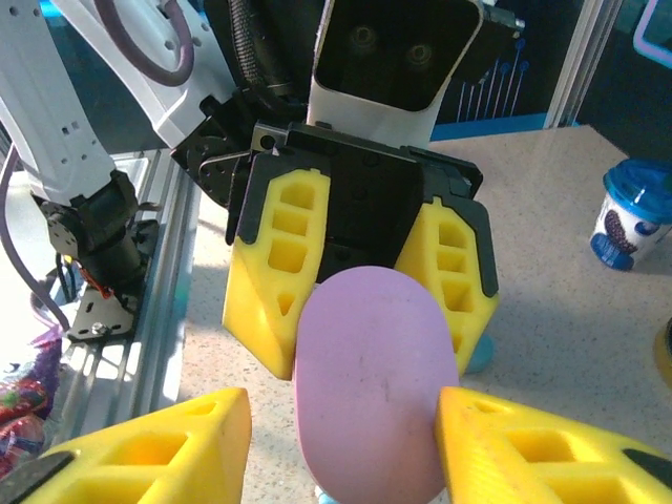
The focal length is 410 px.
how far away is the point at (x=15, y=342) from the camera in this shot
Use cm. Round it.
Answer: 46 cm
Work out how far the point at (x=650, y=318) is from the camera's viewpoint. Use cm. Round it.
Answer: 45 cm
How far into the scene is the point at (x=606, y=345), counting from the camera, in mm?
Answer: 424 mm
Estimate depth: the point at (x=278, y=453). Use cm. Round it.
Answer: 36 cm
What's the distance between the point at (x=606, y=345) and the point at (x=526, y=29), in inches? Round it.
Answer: 22 in
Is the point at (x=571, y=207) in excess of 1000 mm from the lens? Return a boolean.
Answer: false
